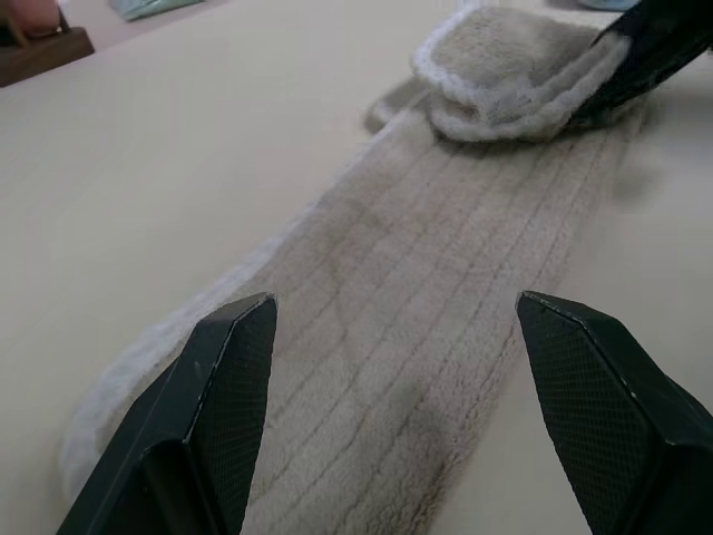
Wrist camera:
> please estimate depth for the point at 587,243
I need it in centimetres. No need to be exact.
18 centimetres
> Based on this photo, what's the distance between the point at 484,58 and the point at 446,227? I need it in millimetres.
110 millimetres
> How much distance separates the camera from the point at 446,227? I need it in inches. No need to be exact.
7 inches
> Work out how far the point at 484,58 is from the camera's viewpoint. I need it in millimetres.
230 millimetres
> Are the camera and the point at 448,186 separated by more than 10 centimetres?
yes
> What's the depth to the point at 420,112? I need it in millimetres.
239 millimetres
